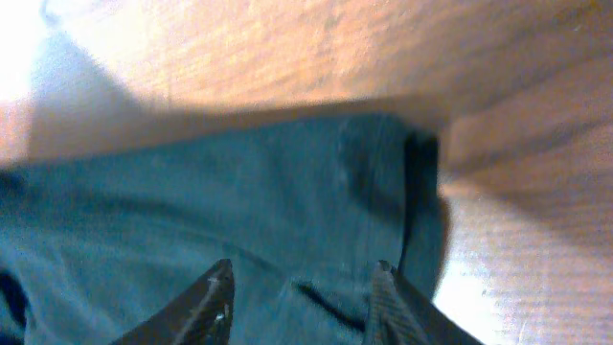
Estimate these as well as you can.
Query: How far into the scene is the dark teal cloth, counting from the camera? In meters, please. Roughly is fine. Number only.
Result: 0.17
